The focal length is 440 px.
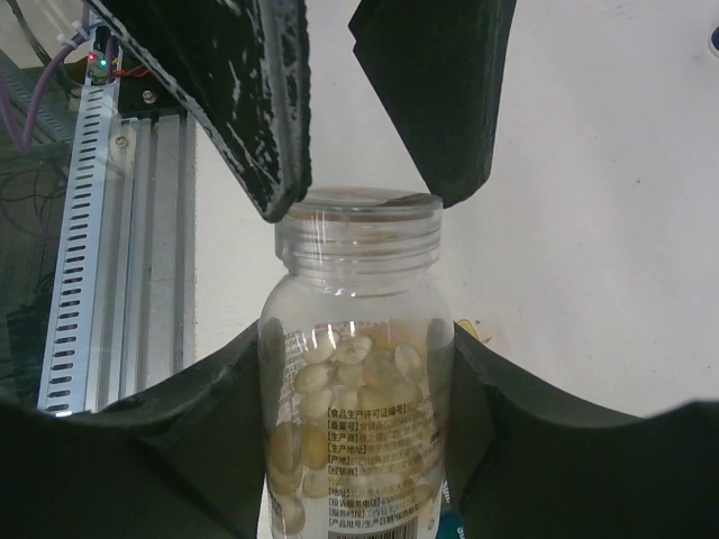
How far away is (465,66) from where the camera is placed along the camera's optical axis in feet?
0.368

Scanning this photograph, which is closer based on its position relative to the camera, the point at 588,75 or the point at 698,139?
the point at 698,139

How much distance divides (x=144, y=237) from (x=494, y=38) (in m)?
0.374

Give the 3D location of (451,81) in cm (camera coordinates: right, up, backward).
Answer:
(2.4, 5.1, -11.6)

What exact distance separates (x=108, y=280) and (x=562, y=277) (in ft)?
1.292

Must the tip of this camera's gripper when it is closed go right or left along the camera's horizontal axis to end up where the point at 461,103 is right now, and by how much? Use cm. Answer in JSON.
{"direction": "right", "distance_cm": 2.8}

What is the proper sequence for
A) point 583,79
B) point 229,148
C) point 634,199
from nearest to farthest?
point 229,148
point 634,199
point 583,79

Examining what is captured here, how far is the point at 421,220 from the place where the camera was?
93mm

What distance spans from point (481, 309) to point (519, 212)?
0.328 ft

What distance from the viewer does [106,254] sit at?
0.395 metres

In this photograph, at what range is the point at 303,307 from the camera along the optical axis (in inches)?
3.81

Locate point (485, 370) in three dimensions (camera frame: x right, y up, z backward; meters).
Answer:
(0.028, -0.022, -0.096)

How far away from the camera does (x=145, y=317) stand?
0.370 meters

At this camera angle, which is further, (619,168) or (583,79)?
(583,79)

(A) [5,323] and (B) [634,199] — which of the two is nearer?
(B) [634,199]

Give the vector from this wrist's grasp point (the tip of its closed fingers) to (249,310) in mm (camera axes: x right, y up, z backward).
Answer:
(-92, -14, -216)

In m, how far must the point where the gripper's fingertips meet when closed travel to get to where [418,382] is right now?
0.053

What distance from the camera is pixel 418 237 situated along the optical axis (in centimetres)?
9.3

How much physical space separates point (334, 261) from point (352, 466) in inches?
1.85

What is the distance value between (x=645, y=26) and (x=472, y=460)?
564 mm

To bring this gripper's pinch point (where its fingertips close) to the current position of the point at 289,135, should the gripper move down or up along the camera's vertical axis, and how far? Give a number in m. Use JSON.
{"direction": "up", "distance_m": 0.041}

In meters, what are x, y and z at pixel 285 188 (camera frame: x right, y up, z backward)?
(-0.014, 0.015, -0.079)

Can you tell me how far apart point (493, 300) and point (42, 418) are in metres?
0.350

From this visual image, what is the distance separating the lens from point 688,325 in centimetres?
34.8

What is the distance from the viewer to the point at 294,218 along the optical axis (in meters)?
0.092

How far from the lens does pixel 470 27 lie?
10.9 cm

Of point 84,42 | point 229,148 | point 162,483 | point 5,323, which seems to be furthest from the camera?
point 5,323
